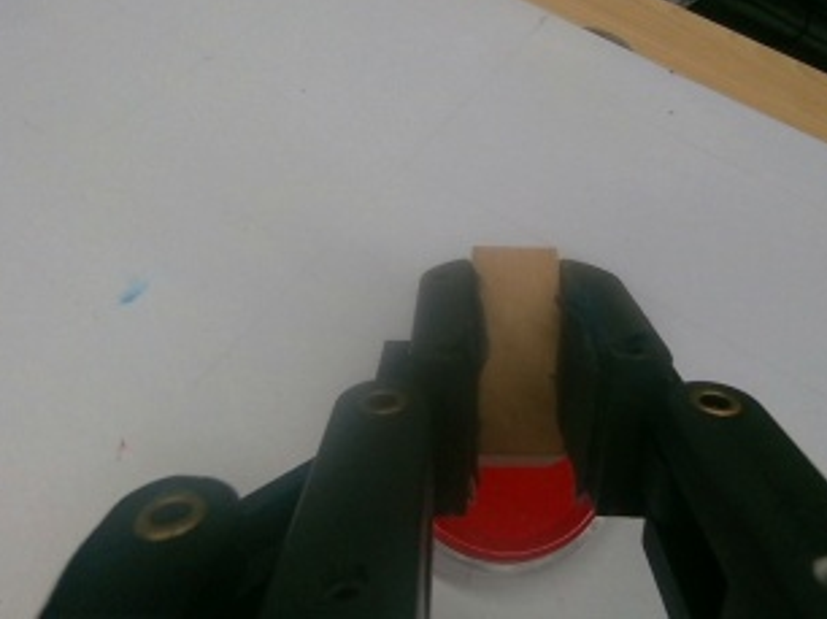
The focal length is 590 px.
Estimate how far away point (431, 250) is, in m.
0.250
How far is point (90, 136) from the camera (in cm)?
26.0
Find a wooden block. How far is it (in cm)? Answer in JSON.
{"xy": [517, 271], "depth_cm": 9.8}
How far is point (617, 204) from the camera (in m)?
0.276
